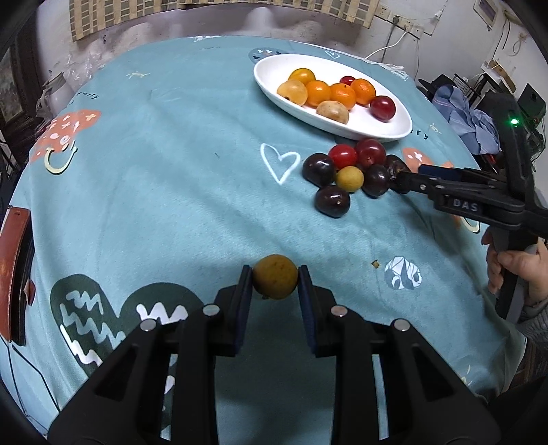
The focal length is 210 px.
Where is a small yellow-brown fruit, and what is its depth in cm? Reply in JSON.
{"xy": [274, 281], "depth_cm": 10.4}
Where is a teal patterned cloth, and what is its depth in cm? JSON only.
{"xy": [154, 170], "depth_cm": 17.4}
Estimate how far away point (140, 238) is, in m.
0.143
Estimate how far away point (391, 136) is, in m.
0.209
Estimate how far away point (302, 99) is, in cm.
22.9
